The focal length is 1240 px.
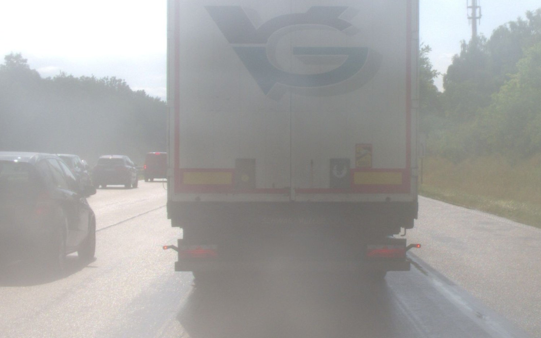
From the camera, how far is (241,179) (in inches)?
484

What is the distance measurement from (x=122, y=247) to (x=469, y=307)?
3.58 metres

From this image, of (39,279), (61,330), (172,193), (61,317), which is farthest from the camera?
(39,279)

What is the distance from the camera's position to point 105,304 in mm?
12333

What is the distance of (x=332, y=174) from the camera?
12.6m

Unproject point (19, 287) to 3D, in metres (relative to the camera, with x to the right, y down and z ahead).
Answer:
(-2.99, 1.41, 14.89)

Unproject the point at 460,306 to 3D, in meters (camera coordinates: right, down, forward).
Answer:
(1.95, 1.41, 12.72)

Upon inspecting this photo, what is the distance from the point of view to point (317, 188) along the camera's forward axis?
1262cm

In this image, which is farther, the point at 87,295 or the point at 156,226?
the point at 87,295

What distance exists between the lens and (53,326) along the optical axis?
11.2 meters

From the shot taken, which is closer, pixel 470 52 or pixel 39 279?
pixel 470 52

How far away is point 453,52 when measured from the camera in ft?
39.9

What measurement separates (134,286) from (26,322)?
1296mm

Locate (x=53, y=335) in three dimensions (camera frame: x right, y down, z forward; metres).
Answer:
(-1.83, 1.39, 10.48)

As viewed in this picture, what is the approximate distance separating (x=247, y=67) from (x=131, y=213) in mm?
1848

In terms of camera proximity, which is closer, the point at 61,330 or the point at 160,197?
the point at 61,330

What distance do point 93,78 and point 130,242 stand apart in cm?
166

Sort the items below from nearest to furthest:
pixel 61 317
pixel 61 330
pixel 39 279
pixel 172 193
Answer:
pixel 61 330 → pixel 61 317 → pixel 172 193 → pixel 39 279

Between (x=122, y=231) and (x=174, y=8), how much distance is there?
2.35 metres

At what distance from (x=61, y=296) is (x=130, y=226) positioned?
1711 millimetres

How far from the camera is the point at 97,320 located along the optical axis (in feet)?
37.7

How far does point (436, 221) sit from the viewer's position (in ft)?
40.2

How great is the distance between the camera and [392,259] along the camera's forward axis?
41.0 ft
